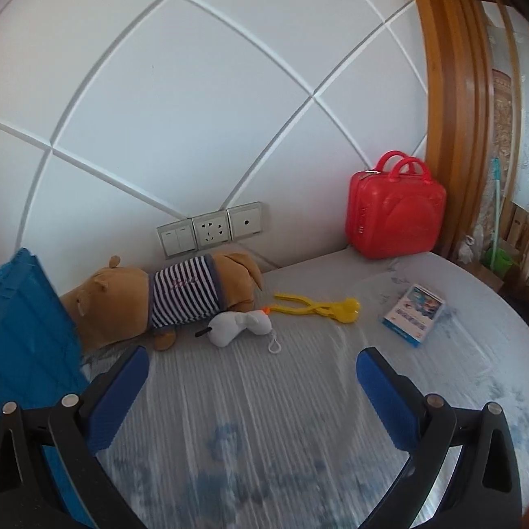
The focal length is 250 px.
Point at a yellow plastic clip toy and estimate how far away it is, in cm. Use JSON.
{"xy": [316, 307], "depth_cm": 51.2}
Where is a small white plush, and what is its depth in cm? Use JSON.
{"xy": [239, 328], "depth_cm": 46.1}
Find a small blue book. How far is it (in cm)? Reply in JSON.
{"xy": [414, 314], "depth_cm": 45.1}
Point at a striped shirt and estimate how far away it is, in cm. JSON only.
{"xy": [169, 297], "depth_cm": 45.9}
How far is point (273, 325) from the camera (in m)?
0.503
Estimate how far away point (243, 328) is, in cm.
46.5
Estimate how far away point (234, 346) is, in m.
0.472
